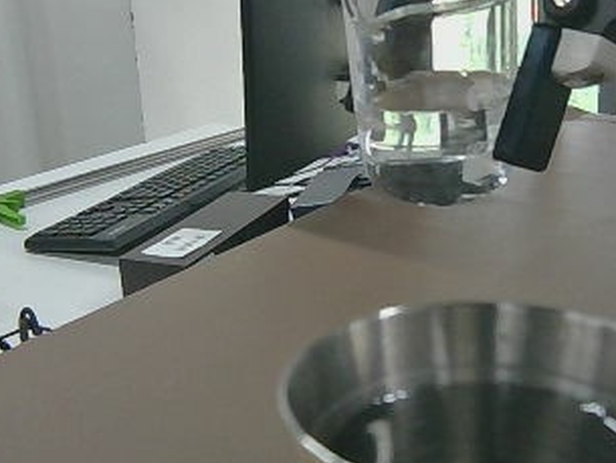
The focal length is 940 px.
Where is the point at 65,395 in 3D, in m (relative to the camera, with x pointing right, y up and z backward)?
(-0.158, -0.107, -0.643)

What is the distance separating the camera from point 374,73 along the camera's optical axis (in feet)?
0.863

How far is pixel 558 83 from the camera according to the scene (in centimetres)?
24.9

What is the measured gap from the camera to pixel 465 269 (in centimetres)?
79.9

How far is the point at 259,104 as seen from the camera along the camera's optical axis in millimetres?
922

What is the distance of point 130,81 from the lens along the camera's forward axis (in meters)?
2.426

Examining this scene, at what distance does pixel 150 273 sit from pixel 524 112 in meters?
0.743

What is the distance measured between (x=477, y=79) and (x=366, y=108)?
0.117 ft

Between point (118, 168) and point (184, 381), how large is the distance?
930 millimetres

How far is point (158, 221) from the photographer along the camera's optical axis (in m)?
1.212

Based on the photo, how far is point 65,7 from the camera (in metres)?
2.466

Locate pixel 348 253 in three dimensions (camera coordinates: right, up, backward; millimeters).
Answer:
(37, -20, -852)

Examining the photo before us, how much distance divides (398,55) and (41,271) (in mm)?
941

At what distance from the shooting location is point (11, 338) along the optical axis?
2.769ft

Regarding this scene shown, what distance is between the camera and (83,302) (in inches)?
40.57

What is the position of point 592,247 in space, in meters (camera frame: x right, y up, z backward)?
(0.257, -0.015, -0.831)

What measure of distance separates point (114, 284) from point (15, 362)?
38.3 cm
